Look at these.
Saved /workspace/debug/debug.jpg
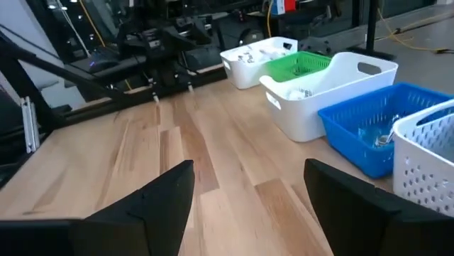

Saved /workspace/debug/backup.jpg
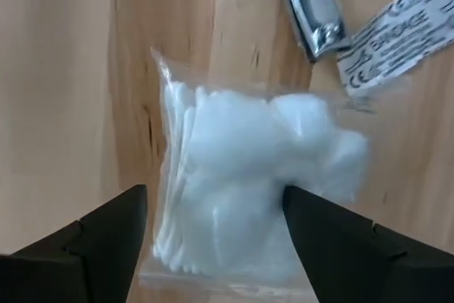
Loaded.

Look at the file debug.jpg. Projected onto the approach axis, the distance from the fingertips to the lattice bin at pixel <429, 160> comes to 7 cm.
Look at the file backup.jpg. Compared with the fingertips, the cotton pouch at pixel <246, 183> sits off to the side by 1 cm right.
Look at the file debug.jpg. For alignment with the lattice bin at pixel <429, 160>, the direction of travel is right.
